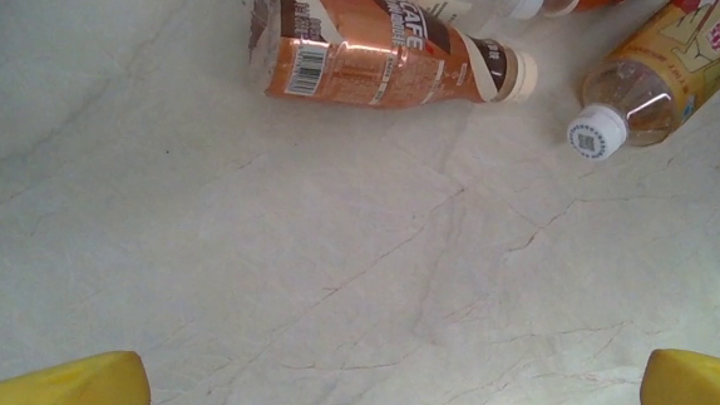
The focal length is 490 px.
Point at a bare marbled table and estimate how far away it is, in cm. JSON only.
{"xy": [310, 266], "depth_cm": 25.5}
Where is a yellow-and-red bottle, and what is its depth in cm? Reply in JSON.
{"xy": [680, 59], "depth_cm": 28.9}
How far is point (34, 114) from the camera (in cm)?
22.7
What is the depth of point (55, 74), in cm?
23.3
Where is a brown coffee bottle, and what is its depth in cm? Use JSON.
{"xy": [371, 53], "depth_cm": 22.7}
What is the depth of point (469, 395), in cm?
26.9
